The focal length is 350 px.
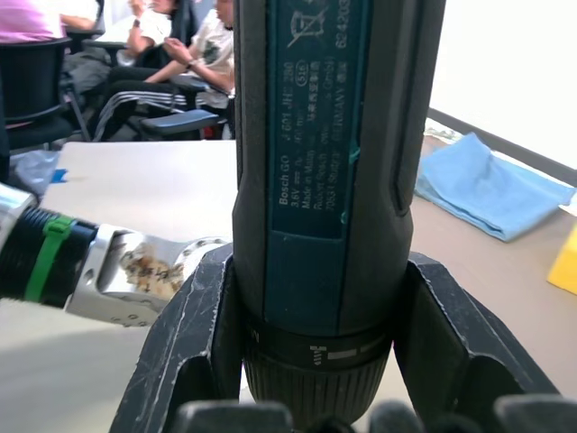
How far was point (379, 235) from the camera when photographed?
0.062 meters

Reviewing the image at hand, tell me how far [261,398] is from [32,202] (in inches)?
7.60

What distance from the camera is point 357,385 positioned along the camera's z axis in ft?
0.254

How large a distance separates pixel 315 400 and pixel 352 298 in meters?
0.028

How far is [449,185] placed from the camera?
565mm

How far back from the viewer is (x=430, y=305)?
0.217 ft

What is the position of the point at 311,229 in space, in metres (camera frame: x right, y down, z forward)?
(0.004, 0.003, 0.062)

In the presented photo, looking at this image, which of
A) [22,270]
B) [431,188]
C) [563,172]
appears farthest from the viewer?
[563,172]

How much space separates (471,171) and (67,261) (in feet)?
1.930

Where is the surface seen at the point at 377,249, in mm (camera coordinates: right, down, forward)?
(16, 7, 63)

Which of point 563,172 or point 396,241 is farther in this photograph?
point 563,172

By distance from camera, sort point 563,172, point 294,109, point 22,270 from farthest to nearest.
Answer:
point 563,172
point 22,270
point 294,109

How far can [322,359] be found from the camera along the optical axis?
0.072m

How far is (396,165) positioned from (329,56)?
21 millimetres

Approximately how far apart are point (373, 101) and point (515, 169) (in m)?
0.686

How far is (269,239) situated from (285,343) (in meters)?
0.023

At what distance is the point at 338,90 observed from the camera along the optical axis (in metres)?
0.055

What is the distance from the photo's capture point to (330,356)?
0.071m

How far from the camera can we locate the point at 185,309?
64 mm

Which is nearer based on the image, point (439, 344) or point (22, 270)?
point (439, 344)

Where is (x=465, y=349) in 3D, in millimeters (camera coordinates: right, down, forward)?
(29, 22, 57)

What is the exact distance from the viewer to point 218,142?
2.167 ft
